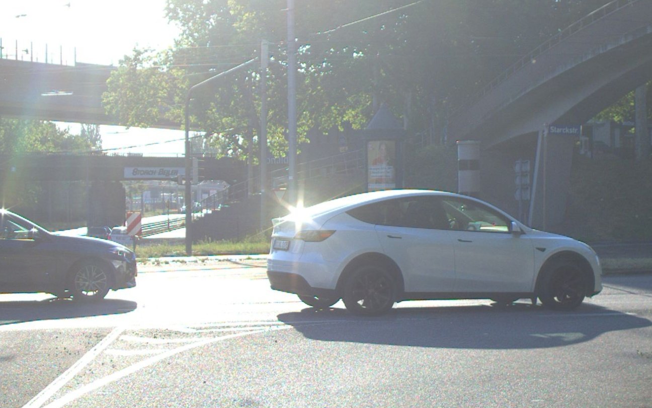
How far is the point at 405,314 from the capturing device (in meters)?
22.7

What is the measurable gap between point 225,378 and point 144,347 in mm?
3145

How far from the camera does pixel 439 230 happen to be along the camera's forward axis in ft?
74.6

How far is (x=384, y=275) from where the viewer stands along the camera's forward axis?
22285 mm

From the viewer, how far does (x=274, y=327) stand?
2046 centimetres

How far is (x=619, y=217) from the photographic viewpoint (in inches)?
2853

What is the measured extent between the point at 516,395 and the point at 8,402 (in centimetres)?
400

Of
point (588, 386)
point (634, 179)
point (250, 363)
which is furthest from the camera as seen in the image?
point (634, 179)

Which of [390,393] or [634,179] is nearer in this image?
[390,393]

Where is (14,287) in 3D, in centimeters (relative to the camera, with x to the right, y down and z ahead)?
(-448, 120, 2476)

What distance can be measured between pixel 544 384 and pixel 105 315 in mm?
9393

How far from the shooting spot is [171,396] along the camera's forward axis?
1344 cm

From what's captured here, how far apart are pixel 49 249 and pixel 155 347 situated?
754 cm

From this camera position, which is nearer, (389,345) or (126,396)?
(126,396)

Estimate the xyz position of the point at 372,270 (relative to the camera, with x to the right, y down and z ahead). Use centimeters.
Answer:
(61, 86, 2250)

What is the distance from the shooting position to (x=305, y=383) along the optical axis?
47.2 ft

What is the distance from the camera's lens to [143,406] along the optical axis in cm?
1271

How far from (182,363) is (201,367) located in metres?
0.47

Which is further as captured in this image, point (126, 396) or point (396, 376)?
point (396, 376)

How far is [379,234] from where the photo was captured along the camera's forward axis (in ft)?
73.6

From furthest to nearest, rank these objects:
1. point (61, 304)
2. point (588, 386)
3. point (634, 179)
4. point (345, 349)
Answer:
1. point (634, 179)
2. point (61, 304)
3. point (345, 349)
4. point (588, 386)

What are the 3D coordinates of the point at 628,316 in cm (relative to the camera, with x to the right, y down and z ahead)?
(396, 146, 2266)

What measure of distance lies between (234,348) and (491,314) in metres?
6.05
